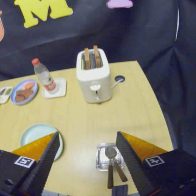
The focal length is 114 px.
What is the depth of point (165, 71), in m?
0.757
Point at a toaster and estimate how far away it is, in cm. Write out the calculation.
Pixel: (94, 78)
Opposite edges: (78, 80), (110, 70)
Apparent size = sqrt((110 - 78)^2 + (80 - 70)^2) = 34 px
Real size ≈ 11.7 cm
Depth = focal length * real size / apparent size = 114 * 11.7 / 34 = 39.2 cm
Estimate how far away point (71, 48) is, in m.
0.708
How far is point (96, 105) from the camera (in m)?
0.486
